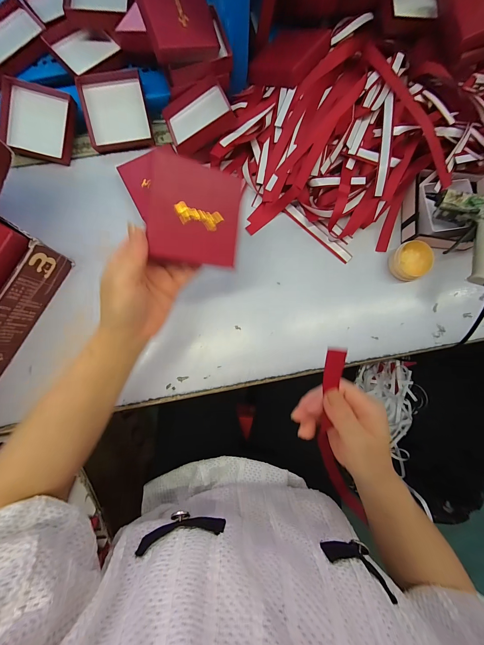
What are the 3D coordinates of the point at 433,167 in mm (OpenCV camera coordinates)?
(271, -219, 352)

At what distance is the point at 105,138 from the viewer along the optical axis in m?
0.385

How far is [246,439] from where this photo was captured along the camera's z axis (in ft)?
1.750

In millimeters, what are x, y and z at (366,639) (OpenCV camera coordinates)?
(85, 217, 170)

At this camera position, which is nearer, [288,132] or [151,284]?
[151,284]

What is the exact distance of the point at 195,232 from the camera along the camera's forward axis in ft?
0.766

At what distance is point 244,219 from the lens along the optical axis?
385 mm

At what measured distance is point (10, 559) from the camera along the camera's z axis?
16.9 cm

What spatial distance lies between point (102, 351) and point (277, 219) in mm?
302

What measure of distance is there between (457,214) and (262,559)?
47.2 centimetres

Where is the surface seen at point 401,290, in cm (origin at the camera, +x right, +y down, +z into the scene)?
(24.1, -4.8, 37.5)

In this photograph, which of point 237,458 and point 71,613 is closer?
point 71,613

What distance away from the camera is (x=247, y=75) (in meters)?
0.393

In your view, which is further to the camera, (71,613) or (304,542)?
(304,542)

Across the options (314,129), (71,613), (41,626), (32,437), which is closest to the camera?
(41,626)

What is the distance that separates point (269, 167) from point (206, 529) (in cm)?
45.5

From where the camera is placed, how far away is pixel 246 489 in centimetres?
31.2

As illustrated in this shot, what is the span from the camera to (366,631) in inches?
6.84

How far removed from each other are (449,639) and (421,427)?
2.585 ft

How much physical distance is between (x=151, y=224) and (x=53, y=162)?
0.314m

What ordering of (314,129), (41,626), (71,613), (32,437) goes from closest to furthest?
(41,626) → (71,613) → (32,437) → (314,129)

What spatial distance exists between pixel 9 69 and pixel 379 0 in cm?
55.9

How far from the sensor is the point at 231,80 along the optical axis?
0.378 metres
